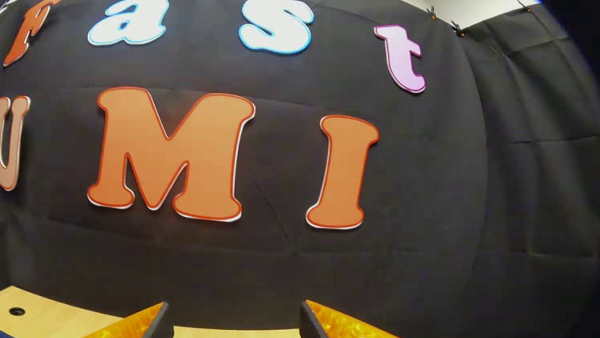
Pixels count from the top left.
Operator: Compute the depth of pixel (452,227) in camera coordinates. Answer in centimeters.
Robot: About 79.3 centimeters
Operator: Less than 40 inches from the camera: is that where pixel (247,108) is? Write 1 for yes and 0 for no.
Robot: 1
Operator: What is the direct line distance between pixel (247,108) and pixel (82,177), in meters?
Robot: About 0.424 meters
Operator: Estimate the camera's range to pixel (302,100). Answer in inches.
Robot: About 23.7 inches
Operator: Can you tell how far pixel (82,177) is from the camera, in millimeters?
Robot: About 427 millimeters
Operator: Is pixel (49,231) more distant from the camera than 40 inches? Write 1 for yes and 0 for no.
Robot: 0
